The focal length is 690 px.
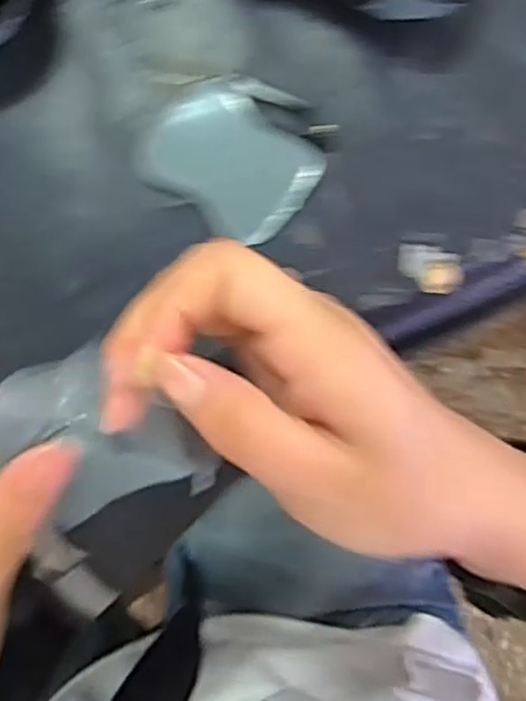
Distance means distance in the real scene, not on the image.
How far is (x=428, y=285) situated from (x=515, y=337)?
858 millimetres

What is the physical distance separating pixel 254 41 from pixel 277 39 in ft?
0.041

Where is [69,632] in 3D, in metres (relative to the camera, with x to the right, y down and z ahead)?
(-0.128, 0.177, 0.507)

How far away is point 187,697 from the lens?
406 millimetres

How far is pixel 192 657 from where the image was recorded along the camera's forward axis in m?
0.414

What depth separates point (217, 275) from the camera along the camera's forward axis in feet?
0.620

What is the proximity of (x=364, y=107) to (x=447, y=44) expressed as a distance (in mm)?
57

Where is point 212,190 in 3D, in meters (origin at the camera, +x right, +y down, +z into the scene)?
(-0.025, -0.080, 0.329)

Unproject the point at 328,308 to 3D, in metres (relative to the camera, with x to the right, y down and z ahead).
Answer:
(0.018, -0.013, 0.194)

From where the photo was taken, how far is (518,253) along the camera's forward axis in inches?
14.15

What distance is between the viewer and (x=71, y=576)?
24.1 centimetres

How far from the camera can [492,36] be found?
0.341 metres

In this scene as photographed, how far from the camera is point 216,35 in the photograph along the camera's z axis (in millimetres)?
331

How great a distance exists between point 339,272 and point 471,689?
0.834 ft

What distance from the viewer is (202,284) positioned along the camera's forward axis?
0.189m

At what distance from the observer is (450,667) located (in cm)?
45.4
